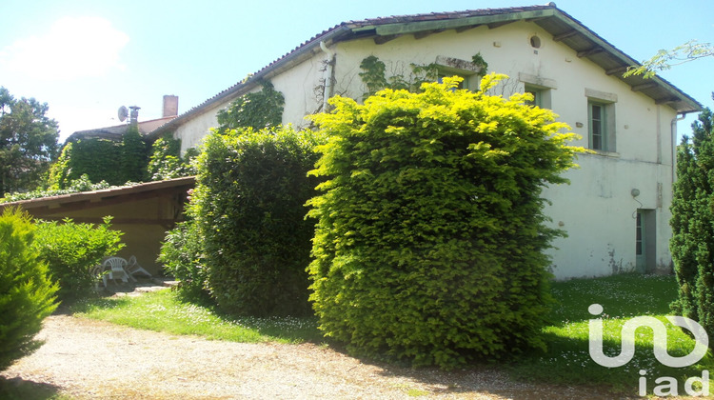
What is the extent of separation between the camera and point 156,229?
51.4ft

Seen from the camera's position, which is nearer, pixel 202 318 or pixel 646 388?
pixel 646 388

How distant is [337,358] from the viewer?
589 cm

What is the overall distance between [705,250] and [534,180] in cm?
179

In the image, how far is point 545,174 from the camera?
585 cm

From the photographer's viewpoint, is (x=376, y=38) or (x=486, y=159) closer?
(x=486, y=159)

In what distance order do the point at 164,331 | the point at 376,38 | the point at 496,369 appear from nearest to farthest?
the point at 496,369
the point at 164,331
the point at 376,38

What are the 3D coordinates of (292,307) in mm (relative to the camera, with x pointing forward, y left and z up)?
(8109, 1012, -1686)

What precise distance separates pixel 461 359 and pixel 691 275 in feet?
8.58

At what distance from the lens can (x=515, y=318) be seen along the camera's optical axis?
5527 mm

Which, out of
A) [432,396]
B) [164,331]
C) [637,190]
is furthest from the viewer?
[637,190]

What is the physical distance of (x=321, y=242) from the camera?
6.46 metres

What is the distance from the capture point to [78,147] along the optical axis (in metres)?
18.6

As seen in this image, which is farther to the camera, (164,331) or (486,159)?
(164,331)

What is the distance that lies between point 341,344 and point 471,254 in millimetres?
2098

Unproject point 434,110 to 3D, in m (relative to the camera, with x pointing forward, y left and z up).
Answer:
(5.77, -0.87, 1.01)

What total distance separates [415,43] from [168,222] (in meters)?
8.78

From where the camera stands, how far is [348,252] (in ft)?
19.8

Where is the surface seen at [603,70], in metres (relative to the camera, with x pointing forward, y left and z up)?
(13.45, -6.42, 3.39)

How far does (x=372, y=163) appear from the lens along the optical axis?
611 centimetres

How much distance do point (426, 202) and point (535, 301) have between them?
1641 millimetres

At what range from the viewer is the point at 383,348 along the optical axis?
5.91 meters

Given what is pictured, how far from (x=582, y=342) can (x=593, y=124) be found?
9180mm
